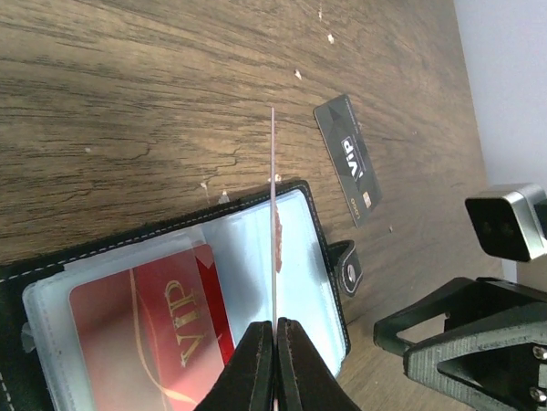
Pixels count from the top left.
closest between pixel column 152, row 268 and pixel column 322, row 384: Pixel column 322, row 384.
distance from camera to pixel column 285, row 126: 20.3 centimetres.
point-to-point distance pixel column 496, row 175–pixel column 301, row 16: 58.8 centimetres.
pixel column 194, row 117 depth estimate: 15.4 centimetres.
depth reading for pixel column 361, row 69: 29.3 centimetres.
pixel column 301, row 16 depth value: 23.4 centimetres.
